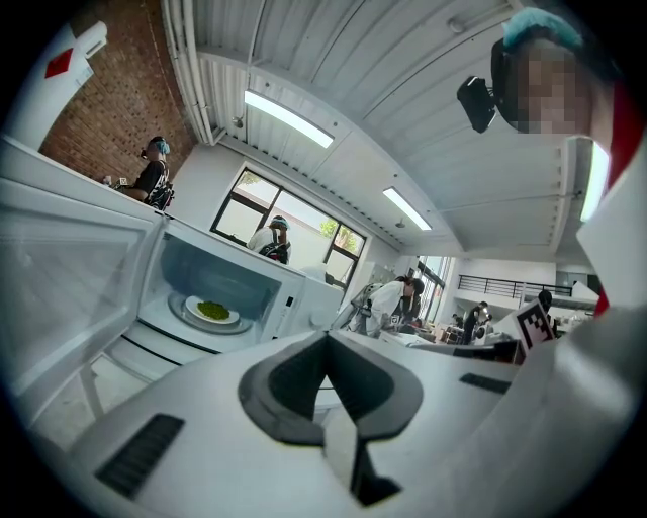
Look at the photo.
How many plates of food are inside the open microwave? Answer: Just one
Camera-to-point 221,219 range? Answer: About 8.3 ft.
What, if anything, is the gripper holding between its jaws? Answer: The gripper isn't holding anything.
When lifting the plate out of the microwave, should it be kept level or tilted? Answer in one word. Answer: Level
Point 437,162 farther than point 267,324 by? Answer: by 3.8 ft
How far does point 304,151 lie from the point of view of this shot? Answer: 7.3 ft from the camera.
